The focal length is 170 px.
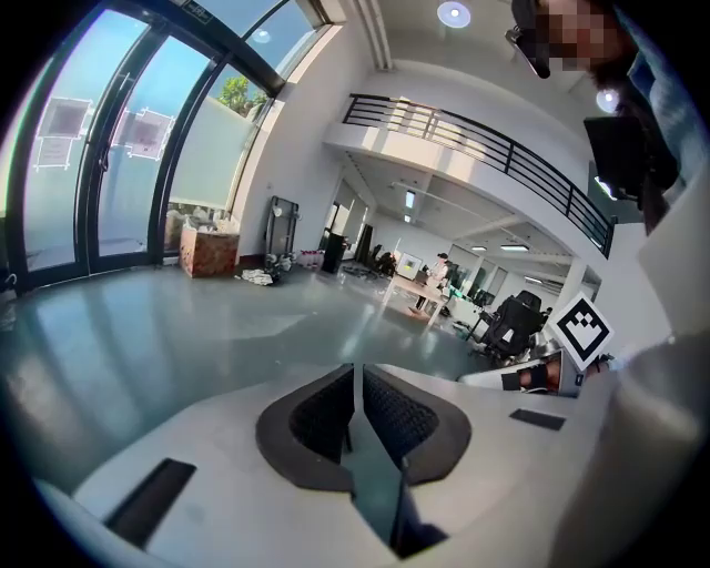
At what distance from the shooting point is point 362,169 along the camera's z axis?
4.04 m

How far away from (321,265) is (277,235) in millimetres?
1864

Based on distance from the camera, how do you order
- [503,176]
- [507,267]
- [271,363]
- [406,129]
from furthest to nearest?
[507,267] > [406,129] > [503,176] > [271,363]

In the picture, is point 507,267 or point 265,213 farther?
point 507,267

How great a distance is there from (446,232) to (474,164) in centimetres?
263.8

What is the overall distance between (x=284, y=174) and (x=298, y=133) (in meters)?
0.69

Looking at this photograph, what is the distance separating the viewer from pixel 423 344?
197.7 cm

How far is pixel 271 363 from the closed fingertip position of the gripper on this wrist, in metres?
1.14

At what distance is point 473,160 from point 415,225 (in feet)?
9.41

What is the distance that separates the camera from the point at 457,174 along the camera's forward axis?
2172 mm

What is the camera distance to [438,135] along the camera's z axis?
2.23 meters

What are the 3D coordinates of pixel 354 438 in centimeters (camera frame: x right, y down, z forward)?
(-3.1, 80.2, 68.6)

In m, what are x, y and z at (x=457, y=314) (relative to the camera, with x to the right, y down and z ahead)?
(3.122, 0.999, 4.945)

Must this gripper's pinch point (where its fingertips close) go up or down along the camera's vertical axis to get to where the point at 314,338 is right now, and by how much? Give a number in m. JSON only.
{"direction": "down", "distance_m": 0.422}

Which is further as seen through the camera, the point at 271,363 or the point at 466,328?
the point at 466,328

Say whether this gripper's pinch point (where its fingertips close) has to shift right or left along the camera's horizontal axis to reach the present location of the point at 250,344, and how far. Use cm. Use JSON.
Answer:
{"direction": "left", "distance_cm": 78.6}

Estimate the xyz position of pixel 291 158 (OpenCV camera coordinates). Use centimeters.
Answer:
(-107.2, -194.7, 214.8)

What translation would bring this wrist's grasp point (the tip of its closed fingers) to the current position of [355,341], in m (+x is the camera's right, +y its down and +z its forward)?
(-0.055, 0.501, 1.457)

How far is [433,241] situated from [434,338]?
11.779ft

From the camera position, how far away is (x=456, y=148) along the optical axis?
221.0 centimetres

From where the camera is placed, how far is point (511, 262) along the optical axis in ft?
13.64

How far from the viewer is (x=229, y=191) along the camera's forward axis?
179.4cm

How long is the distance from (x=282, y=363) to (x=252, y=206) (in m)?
2.11

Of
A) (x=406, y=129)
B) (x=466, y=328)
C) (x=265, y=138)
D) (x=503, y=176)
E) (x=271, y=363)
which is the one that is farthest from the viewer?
(x=466, y=328)

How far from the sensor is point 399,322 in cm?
244.1

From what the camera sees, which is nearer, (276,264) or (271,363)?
(271,363)

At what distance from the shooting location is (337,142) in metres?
2.51
